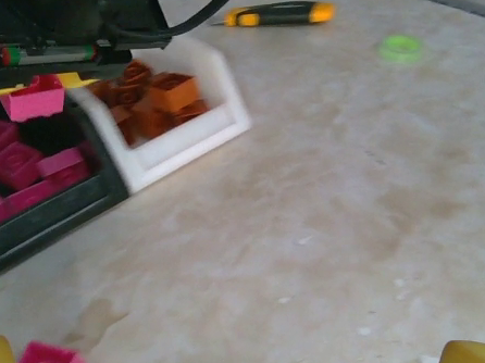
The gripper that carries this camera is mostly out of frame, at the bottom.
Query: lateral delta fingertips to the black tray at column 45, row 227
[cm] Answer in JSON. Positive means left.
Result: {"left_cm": 12}
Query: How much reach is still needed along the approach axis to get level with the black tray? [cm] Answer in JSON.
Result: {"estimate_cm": 19}
